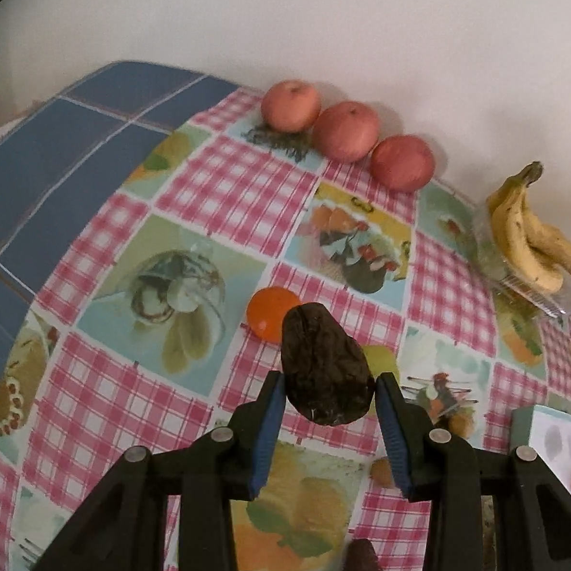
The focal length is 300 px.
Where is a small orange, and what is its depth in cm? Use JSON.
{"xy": [269, 304], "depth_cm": 19.1}
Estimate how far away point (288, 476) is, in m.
0.174
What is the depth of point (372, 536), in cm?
17.0
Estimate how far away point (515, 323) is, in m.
0.325
